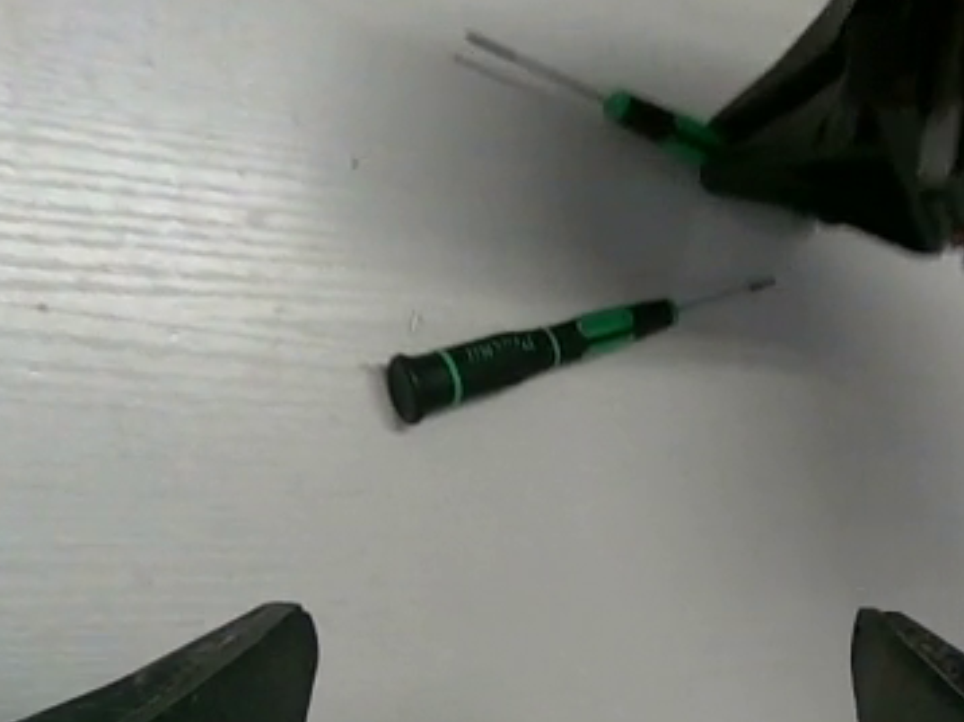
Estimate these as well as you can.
Lining my fingers up with the thin black-green screwdriver @ x=440, y=381 takes a sideways move of 4.2 centimeters to the left.
Along the gripper's pointing direction, the thin black-green screwdriver @ x=440, y=381 lies ahead of the fingertips by 12.5 centimeters.
